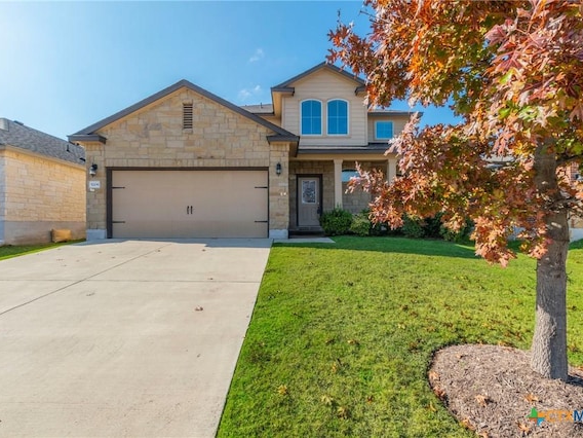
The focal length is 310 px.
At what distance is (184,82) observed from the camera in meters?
10.1

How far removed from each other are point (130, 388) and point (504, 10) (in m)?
3.74

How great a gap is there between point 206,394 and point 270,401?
0.51 meters

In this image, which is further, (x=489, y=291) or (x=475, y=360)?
(x=489, y=291)

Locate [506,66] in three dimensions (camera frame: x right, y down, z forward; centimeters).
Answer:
(100, -71, 146)

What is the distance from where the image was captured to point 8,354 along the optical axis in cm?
295

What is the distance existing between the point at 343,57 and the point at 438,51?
1.13m

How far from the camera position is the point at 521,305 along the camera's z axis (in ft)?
14.0

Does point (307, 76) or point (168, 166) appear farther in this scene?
point (307, 76)

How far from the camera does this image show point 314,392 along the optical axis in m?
2.39

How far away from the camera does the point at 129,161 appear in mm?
10168

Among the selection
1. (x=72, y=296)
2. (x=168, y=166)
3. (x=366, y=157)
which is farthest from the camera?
(x=366, y=157)

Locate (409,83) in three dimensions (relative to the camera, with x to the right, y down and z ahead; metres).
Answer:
(1.07, -1.23, 2.84)

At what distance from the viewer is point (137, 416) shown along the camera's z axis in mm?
2158

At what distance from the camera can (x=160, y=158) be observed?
1020cm

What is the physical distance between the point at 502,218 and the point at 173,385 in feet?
9.02

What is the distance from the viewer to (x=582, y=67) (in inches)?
53.5

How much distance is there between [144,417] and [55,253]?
7.42 m

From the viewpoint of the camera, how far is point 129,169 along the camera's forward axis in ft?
33.7

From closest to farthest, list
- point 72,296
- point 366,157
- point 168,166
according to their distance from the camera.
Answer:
point 72,296
point 168,166
point 366,157

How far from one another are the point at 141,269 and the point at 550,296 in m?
6.06

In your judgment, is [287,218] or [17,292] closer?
[17,292]

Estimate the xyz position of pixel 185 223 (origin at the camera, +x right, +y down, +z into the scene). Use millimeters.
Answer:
(-3590, 155, 10440)
